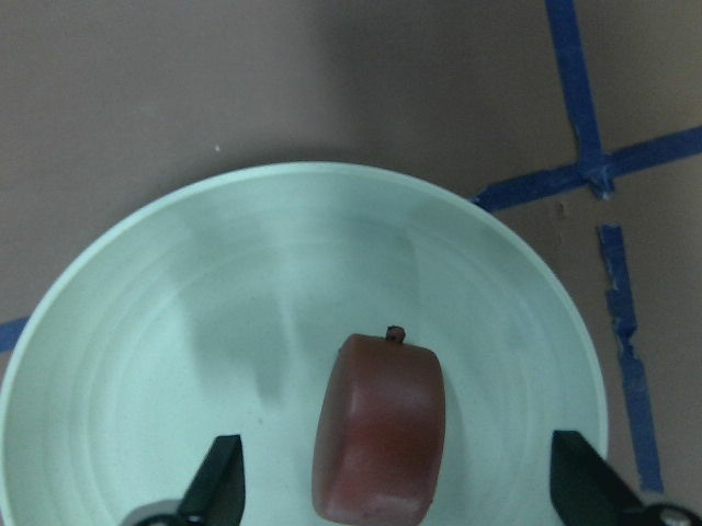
When the round pale green plate located at (x=166, y=329) and the small reddish-brown bun located at (x=382, y=421) are compared by camera distance, the farther is the round pale green plate.
From where the picture was taken, the spot at pixel (x=495, y=143) is about 0.18 m away.
Seen from the camera, the spot at pixel (x=475, y=47) lies at a depth of 0.17 m.
The camera depth at the spot at pixel (x=74, y=426) is 0.17 m.
The real-world distance between the small reddish-brown bun located at (x=382, y=421) and the spot at pixel (x=291, y=47) is approximately 0.12 m.
Along the camera's viewing axis, the spot at pixel (x=539, y=311) is 0.17 m out.
The distance separating the round pale green plate located at (x=166, y=329) and the spot at pixel (x=563, y=90) is roughly 0.16 m.
